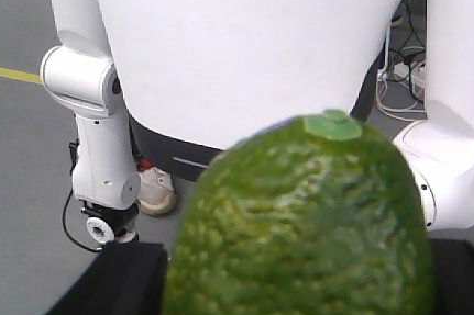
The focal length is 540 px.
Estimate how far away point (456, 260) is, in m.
0.11
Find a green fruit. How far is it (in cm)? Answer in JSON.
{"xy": [298, 292], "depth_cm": 9.0}
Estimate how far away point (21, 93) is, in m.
2.31
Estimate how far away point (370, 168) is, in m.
0.10
